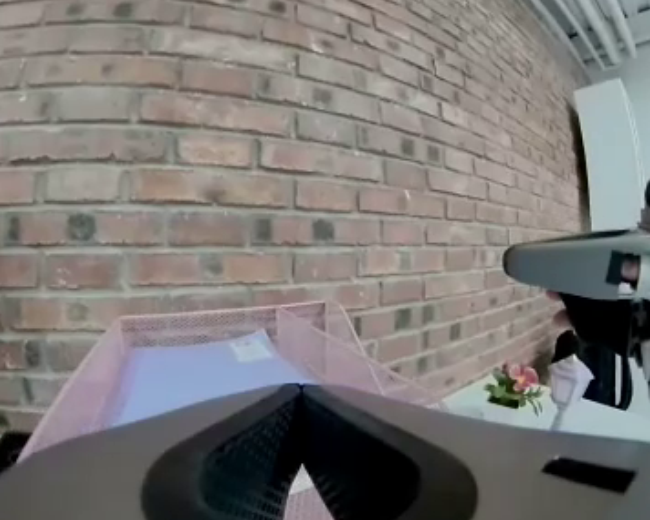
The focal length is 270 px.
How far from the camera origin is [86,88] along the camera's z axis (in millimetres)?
270

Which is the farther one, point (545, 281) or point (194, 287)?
point (194, 287)

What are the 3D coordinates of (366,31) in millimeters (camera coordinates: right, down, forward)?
(93, -481, 478)

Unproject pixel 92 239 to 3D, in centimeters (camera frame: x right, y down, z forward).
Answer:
(-31.0, -2.5, 29.8)

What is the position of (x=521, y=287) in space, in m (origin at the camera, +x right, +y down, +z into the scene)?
(0.637, 0.093, 0.800)

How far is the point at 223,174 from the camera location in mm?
376

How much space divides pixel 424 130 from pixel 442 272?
0.32 m

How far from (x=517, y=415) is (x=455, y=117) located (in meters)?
0.68

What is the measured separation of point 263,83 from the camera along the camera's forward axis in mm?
391

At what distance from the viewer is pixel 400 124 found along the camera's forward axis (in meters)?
0.53

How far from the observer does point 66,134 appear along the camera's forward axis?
0.27 m

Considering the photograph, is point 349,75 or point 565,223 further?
point 565,223

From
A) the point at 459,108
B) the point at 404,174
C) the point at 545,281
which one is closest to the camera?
the point at 545,281

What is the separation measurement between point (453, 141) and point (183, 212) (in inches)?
24.08

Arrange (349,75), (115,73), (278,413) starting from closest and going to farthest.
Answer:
(278,413) → (115,73) → (349,75)

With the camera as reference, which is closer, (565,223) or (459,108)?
(459,108)

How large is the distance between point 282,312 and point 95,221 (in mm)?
297

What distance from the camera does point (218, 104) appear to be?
1.189 feet

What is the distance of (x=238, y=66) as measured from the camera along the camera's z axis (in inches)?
14.55

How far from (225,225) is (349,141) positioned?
10.46 inches

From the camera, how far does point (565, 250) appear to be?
0.457ft

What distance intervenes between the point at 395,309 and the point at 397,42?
1.935 ft

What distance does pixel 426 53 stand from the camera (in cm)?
56.2
